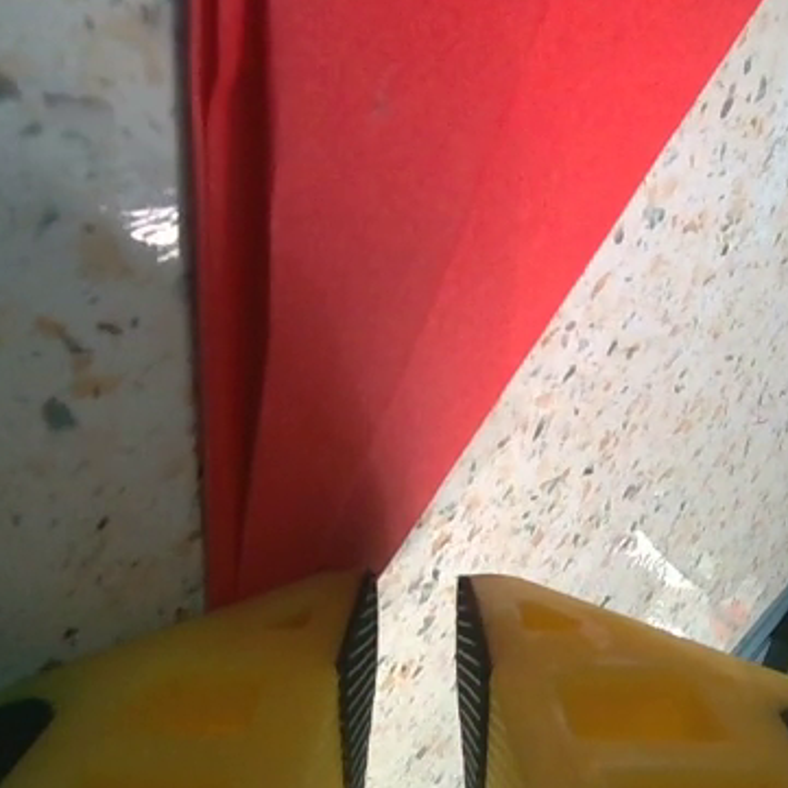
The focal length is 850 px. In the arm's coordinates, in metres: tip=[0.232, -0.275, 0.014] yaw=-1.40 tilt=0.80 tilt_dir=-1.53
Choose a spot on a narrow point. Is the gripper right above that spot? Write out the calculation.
Narrow point: pixel (354, 533)
Spot straight below the gripper: (373, 581)
Error right in the picture ≈ -0.002 m
Error up in the picture ≈ 0.011 m
Picture right, in the arm's axes = (cos(yaw), sin(yaw)) = (cos(-1.40), sin(-1.40)) = (0.170, -0.985)
Picture up, in the arm's axes = (-sin(yaw), cos(yaw)) = (0.985, 0.170)
Move = error right * picture right + error up * picture up = -0.002 * (0.170, -0.985) + 0.011 * (0.985, 0.170) = (0.010, 0.004) m
Goal = tip + move = (0.232, -0.275) + (0.010, 0.004) = (0.242, -0.271) m
Distance to move = sqrt(0.010^2 + 0.004^2) = 0.011 m
Lined up (within 0.02 m)? 0.011 < 0.02, so yes
